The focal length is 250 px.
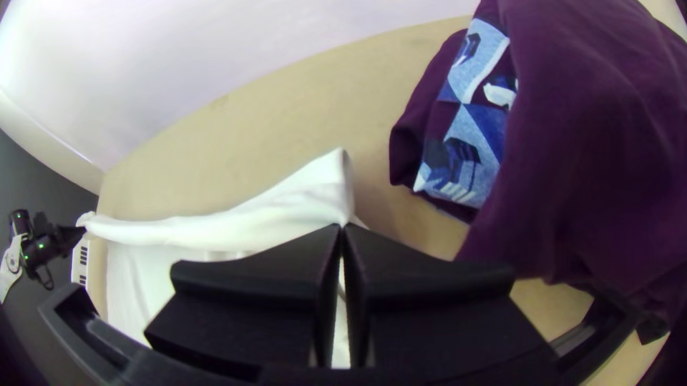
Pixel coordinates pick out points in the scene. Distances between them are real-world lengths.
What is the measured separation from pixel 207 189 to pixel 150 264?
15.5 centimetres

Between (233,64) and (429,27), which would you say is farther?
(233,64)

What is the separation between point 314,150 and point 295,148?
0.91 inches

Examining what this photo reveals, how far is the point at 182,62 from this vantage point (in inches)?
15.33

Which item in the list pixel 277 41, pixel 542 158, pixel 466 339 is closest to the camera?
pixel 466 339

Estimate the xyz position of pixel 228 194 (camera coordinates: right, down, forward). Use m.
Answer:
(-0.131, 0.035, 0.257)

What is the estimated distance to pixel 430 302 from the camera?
0.122 ft

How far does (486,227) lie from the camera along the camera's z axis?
77mm

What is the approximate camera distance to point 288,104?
0.286 m

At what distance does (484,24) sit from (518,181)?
117 mm

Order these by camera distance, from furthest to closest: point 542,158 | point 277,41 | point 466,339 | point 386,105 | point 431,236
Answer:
1. point 277,41
2. point 386,105
3. point 431,236
4. point 542,158
5. point 466,339

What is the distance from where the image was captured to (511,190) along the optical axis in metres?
0.070

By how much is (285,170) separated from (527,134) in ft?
0.710

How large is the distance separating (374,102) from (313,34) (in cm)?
24.0

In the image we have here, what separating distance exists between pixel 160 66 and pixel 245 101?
0.926 feet

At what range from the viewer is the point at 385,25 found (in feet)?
1.263

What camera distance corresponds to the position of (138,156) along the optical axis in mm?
401

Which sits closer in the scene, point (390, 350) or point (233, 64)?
point (390, 350)

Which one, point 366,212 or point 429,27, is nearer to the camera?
point 366,212

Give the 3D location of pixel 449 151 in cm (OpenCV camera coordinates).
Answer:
(5.5, -0.6, 12.0)

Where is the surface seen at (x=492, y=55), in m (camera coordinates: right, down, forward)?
(0.084, -0.062, 0.111)

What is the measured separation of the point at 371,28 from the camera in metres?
0.391

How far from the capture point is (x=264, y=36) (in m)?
0.381
